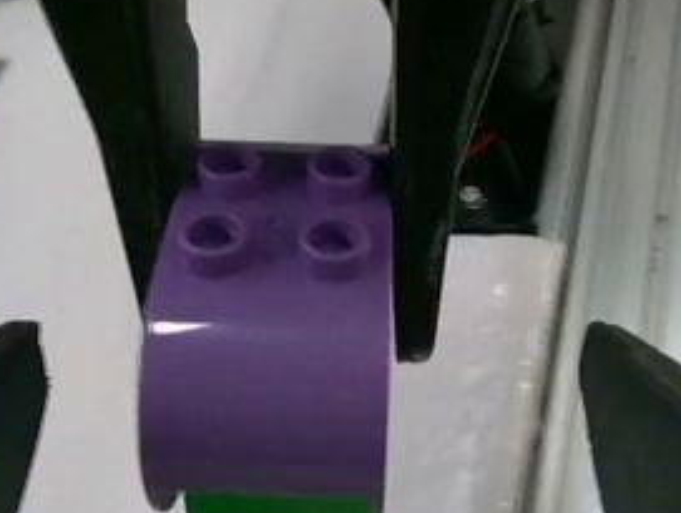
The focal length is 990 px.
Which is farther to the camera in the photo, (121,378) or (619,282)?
(121,378)

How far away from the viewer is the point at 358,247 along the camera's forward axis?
0.437ft

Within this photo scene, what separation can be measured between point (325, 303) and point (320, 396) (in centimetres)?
1.3

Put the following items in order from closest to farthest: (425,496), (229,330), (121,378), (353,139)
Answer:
(229,330), (425,496), (121,378), (353,139)

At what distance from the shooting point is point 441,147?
0.14 m

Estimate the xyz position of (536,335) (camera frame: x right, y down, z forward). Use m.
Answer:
(0.095, 0.038, 0.479)

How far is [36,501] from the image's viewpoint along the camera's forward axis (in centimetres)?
55.6

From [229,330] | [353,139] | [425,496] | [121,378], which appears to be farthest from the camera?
[353,139]

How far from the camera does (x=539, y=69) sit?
1.782 ft

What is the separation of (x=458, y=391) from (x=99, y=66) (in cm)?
37.0

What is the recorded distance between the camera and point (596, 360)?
0.14 meters

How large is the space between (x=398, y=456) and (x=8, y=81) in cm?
51.3

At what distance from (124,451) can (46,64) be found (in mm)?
388

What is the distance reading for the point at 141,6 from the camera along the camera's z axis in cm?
13.0

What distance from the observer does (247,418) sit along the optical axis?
0.411 feet

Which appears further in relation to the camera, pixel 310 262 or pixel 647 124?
pixel 647 124

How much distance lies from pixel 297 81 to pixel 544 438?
31.6 centimetres

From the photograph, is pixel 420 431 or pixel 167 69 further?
pixel 420 431

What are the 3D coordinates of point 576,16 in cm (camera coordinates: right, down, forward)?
(14.3, -14.5, 58.8)

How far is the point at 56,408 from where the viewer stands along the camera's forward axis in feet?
1.93

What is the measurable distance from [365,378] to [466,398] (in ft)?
1.18

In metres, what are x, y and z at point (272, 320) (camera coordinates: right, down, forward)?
(-0.009, 0.008, 0.128)

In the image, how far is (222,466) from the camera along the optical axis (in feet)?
0.42
